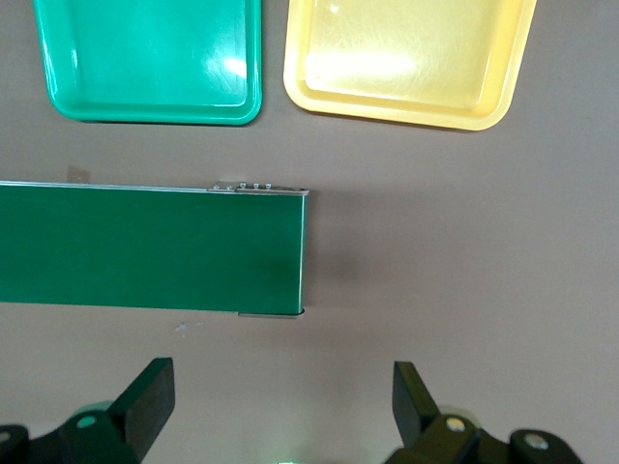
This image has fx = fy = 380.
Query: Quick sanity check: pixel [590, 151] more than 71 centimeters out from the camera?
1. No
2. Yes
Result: 1.
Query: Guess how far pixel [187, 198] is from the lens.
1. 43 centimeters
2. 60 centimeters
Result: 1.
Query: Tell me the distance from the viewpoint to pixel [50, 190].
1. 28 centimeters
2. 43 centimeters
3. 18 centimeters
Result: 2.
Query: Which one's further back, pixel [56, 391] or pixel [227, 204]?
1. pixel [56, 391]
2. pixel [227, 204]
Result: 1.
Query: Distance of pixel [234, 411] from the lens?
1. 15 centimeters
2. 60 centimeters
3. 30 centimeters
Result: 2.
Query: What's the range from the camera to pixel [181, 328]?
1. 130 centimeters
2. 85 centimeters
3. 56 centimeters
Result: 3.
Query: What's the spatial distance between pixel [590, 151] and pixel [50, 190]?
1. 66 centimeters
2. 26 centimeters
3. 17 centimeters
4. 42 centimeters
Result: 1.
